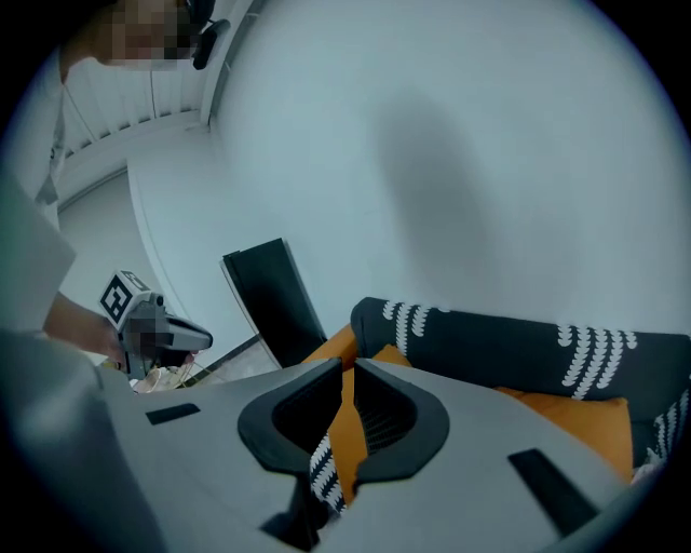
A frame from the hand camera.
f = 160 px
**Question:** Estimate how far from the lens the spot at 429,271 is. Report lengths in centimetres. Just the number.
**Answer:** 48.3

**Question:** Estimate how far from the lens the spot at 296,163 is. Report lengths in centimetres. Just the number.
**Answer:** 64.2

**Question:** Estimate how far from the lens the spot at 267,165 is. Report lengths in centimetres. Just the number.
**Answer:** 79.4

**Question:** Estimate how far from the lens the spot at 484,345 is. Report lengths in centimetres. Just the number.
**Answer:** 37.5

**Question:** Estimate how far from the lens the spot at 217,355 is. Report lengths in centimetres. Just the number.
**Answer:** 130.5

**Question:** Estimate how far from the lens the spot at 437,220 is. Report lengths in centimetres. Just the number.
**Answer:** 40.0

